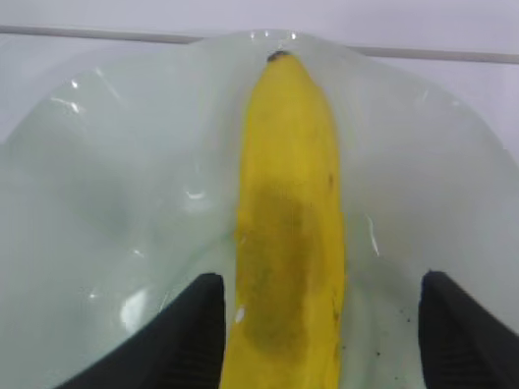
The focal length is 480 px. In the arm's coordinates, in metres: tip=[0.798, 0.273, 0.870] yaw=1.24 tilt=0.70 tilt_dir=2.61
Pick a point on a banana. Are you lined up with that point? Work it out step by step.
Banana: at (290, 246)
Where the gripper would land, going straight down: (302, 314)
Error right in the picture ≈ -0.005 m
Error up in the picture ≈ 0.021 m
Picture right, in the arm's axes = (cos(yaw), sin(yaw)) = (cos(1.24), sin(1.24)) = (0.325, 0.946)
Picture up, in the arm's axes = (-sin(yaw), cos(yaw)) = (-0.946, 0.325)
Move = error right · picture right + error up · picture up = -0.005 · (0.325, 0.946) + 0.021 · (-0.946, 0.325) = (-0.021, 0.002) m
Target = tip + move = (0.798, 0.273) + (-0.021, 0.002) = (0.777, 0.275) m
Distance to move = √((-0.021)² + 0.002²) = 0.021 m
Lined up (within 0.02 m)? 0.021 ≥ 0.02, so no
